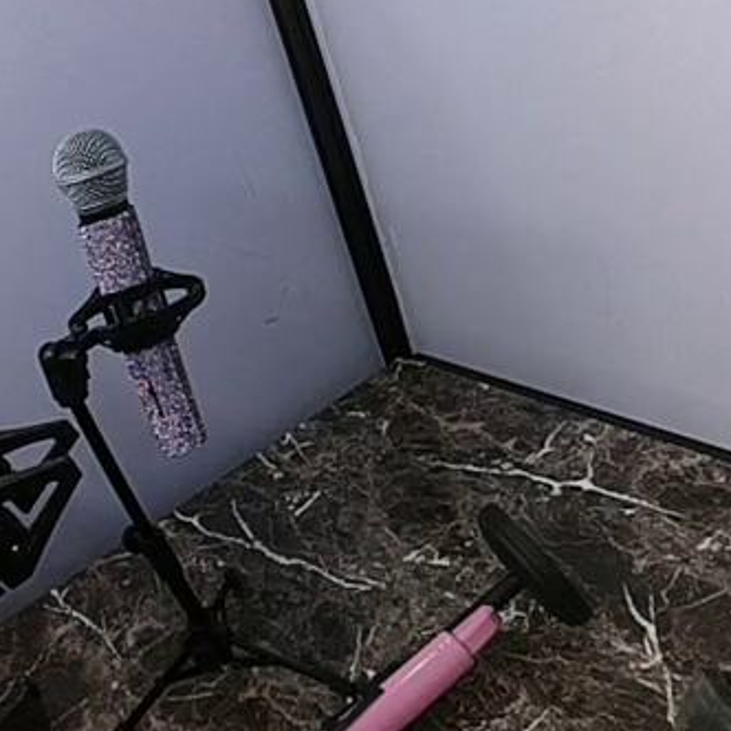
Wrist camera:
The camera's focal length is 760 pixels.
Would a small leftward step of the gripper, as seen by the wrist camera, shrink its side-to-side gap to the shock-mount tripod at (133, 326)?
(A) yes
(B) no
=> A
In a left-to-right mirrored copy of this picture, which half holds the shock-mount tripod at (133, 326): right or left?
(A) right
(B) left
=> A
